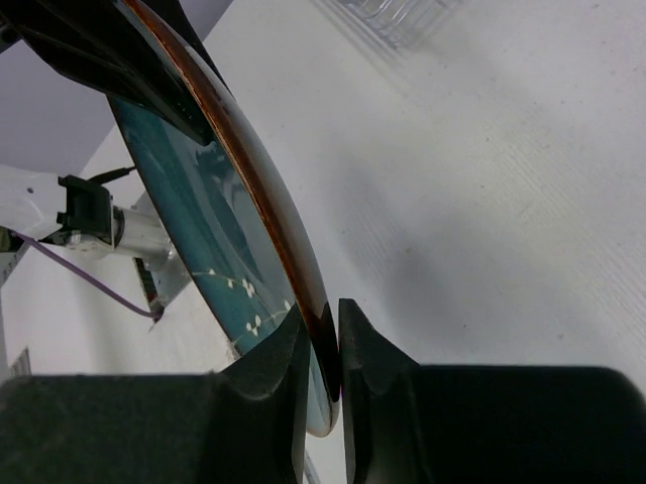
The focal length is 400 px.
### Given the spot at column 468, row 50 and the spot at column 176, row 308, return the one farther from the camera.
spot at column 176, row 308

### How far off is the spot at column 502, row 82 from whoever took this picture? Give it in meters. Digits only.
0.355

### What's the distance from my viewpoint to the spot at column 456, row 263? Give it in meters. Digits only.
0.352

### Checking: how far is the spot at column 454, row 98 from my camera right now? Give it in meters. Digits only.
0.379

